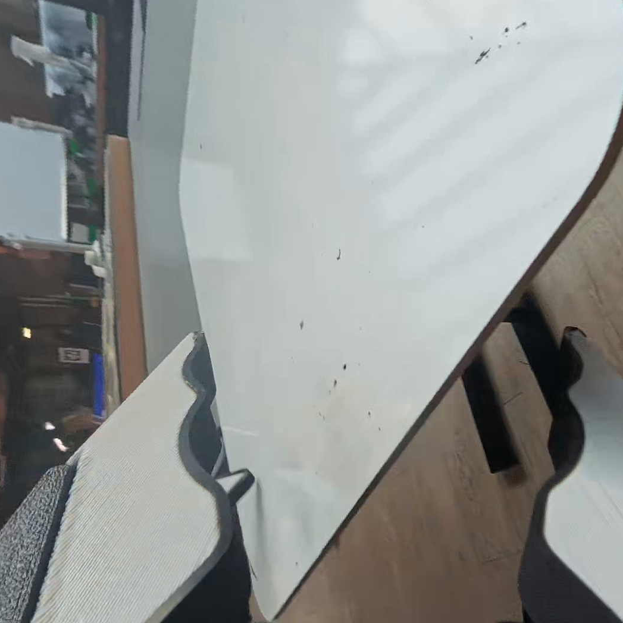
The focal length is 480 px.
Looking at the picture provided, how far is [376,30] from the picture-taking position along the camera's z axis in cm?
12.2

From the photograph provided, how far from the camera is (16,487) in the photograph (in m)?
5.306

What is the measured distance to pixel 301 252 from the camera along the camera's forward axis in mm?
163

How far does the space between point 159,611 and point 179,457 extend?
30 mm

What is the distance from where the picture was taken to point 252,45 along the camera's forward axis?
0.732 ft

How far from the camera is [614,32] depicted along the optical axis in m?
0.061

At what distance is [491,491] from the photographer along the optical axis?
1.020 meters

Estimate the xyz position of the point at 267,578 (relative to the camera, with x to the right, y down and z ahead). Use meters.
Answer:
(-0.017, 0.113, 0.192)

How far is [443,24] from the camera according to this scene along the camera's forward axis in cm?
9.6

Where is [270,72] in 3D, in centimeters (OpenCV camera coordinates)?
(-1.2, -8.7, 19.9)

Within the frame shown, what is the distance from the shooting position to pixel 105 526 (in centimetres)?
7.6

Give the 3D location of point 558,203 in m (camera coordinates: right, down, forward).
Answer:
(0.036, -0.015, 0.066)

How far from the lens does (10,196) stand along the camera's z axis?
280.9 centimetres
